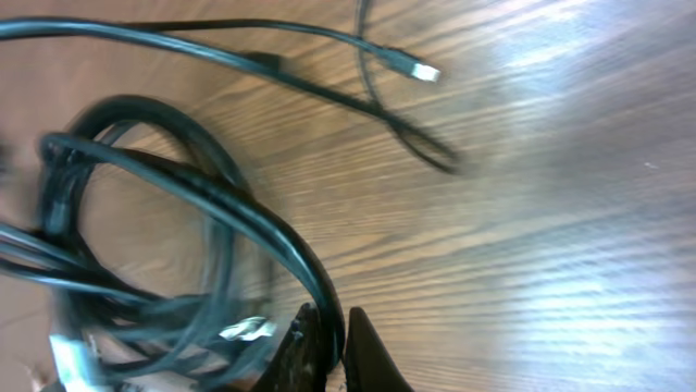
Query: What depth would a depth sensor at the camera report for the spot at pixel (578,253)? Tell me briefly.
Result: Roughly 216 mm from the viewpoint.
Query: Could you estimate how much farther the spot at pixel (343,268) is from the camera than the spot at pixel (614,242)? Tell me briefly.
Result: By about 119 mm.
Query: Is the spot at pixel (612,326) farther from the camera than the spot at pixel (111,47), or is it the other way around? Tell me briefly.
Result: The spot at pixel (111,47) is the more distant one.
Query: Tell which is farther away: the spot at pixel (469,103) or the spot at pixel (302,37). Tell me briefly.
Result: The spot at pixel (302,37).
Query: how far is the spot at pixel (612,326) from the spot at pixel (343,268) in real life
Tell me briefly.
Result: I get 199 mm.
